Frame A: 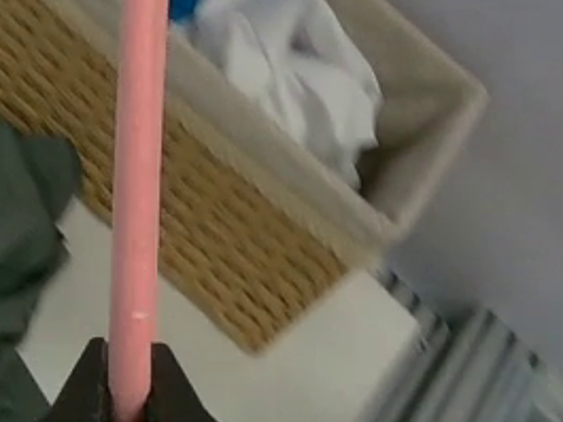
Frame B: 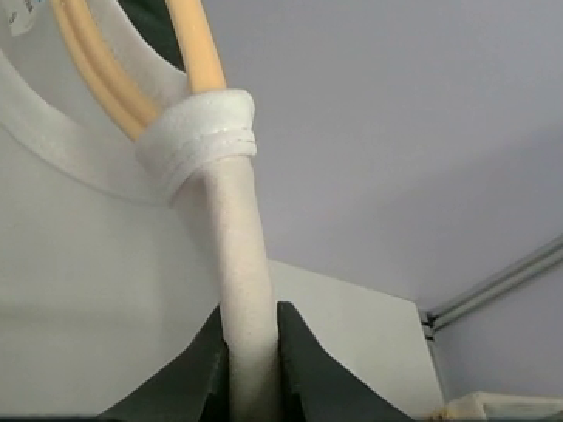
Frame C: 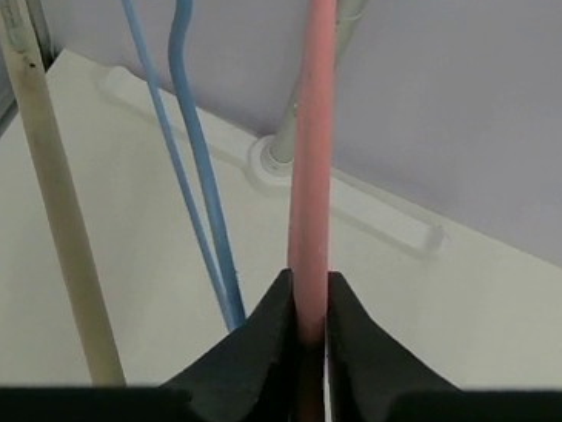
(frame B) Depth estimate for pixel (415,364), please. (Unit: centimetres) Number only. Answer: 98.7
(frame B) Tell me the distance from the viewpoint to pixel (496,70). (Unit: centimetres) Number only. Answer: 66.4
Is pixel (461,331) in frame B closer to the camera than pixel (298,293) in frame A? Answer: no
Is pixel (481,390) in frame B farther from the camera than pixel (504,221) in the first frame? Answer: yes
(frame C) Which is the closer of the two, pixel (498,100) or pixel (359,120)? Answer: pixel (498,100)
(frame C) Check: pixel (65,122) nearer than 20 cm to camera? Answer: no
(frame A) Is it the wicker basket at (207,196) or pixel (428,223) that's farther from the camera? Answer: pixel (428,223)
